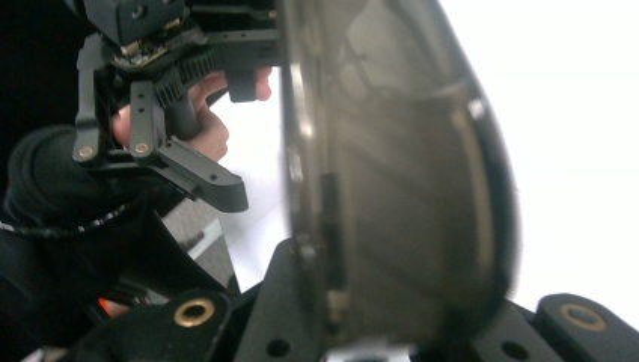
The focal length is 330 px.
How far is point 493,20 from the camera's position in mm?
283

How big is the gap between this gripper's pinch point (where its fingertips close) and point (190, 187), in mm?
84

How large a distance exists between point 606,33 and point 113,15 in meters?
0.30

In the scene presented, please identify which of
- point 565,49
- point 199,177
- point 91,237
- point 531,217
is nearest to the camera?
point 199,177

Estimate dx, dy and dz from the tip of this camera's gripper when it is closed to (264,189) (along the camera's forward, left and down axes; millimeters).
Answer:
(214, 63, 2)

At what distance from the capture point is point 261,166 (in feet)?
1.14

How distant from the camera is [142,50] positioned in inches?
6.39

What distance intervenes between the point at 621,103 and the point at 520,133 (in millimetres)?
53

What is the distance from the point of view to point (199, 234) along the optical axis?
1.52 metres

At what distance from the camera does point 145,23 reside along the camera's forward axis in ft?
0.51

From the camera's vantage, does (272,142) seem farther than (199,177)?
Yes

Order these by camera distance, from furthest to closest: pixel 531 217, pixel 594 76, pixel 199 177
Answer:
pixel 594 76 → pixel 531 217 → pixel 199 177

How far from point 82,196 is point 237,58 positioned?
0.15 meters

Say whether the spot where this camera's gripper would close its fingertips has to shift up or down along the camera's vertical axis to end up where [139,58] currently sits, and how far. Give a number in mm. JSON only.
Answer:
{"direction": "up", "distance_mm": 66}

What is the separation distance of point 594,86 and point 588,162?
5.8 centimetres

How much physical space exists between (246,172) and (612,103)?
30.4 centimetres

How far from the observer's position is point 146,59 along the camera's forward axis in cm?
16.0

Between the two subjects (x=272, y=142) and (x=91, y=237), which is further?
(x=272, y=142)

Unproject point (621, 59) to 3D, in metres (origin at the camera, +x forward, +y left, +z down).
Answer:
(0.207, -0.192, -0.077)

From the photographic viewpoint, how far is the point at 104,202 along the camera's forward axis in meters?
0.24

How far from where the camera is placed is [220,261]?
4.516 feet

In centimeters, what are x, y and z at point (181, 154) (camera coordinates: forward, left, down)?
(15.6, 6.6, -1.2)

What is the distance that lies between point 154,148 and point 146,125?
1.3 centimetres

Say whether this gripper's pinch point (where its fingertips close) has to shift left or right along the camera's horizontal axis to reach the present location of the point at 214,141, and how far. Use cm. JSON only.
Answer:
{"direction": "left", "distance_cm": 8.1}

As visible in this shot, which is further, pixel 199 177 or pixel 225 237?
pixel 225 237

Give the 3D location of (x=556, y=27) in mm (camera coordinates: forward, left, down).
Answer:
(245, -180, -115)

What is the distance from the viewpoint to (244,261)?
288mm
